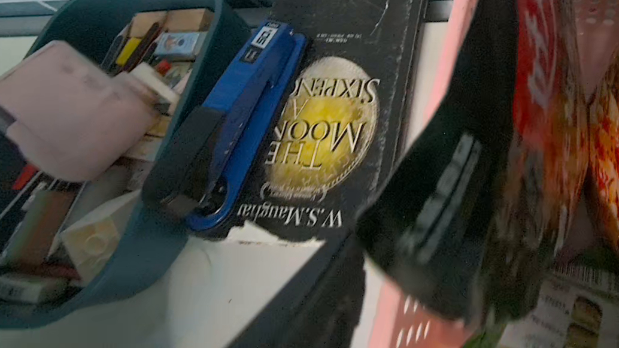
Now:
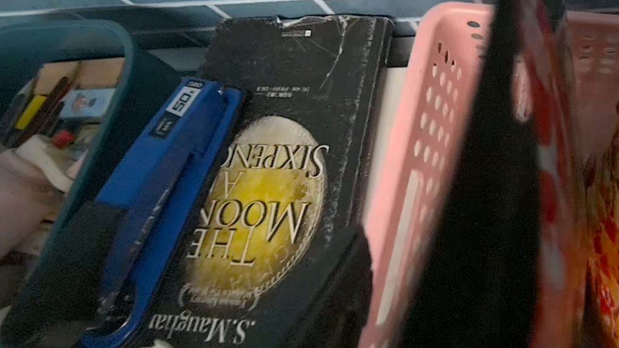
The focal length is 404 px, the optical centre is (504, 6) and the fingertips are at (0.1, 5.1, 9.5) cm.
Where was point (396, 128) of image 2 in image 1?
[437, 71]
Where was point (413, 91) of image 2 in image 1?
[453, 40]
